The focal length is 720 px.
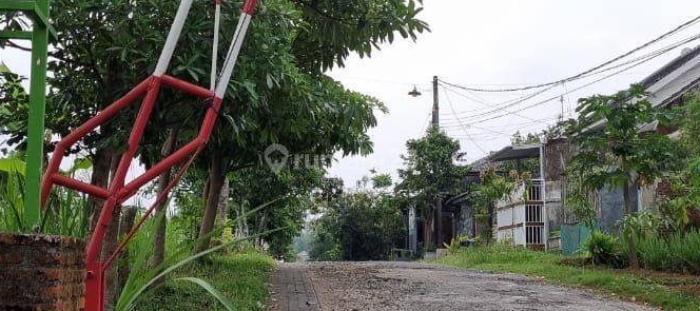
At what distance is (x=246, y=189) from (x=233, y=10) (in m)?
13.6

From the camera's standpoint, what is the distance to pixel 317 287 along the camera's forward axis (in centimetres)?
1065

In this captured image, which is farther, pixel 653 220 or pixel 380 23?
pixel 653 220

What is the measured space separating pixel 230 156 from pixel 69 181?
675 centimetres

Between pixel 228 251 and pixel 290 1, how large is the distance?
11.0 metres

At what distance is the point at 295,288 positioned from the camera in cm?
1018

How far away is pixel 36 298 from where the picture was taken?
6.92 ft

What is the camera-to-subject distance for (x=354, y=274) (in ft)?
42.6

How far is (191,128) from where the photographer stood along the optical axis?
496 cm

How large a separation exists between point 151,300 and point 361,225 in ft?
97.2

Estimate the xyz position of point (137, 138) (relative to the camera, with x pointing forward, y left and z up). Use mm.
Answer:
(2808, 837, 66)

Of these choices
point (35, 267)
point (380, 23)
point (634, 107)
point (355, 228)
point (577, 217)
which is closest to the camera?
point (35, 267)

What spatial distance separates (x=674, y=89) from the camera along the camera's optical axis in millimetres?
20069

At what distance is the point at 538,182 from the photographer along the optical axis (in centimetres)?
2388

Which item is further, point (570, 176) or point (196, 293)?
point (570, 176)

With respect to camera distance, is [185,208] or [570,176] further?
[570,176]

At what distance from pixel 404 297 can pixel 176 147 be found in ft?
13.5

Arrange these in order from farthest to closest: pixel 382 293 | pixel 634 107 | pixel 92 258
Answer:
pixel 634 107, pixel 382 293, pixel 92 258

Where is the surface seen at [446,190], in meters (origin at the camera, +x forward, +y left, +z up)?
(29.22, -3.93, -1.42)

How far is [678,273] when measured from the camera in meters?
12.6

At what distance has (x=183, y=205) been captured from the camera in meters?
15.3

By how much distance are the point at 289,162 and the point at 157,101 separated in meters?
6.93

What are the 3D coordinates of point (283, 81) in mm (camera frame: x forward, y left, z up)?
(4931, 462, 509)
